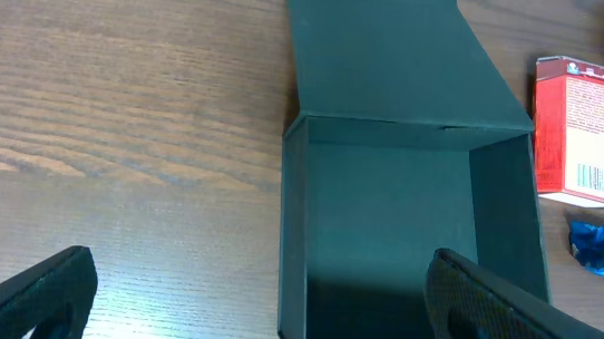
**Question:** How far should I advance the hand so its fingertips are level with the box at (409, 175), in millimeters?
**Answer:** Something like 239 millimeters.

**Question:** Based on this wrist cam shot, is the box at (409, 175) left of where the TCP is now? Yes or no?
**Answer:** no

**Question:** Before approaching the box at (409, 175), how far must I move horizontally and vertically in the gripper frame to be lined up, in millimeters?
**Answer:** You'd move 152 millimeters to the right and 121 millimeters down.

